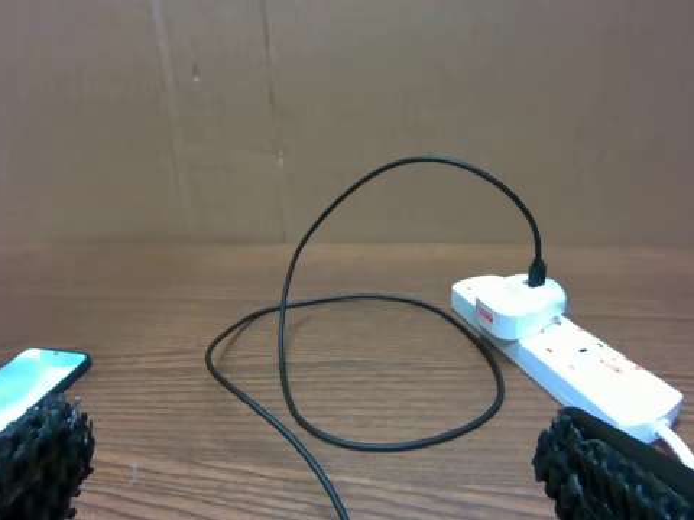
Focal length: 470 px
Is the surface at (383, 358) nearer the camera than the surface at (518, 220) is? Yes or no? Yes
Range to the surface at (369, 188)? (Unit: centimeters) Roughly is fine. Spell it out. Sixty-one centimetres
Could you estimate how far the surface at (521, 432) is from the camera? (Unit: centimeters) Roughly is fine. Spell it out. Thirty-three centimetres
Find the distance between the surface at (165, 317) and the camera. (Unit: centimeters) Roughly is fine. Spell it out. Forty-nine centimetres
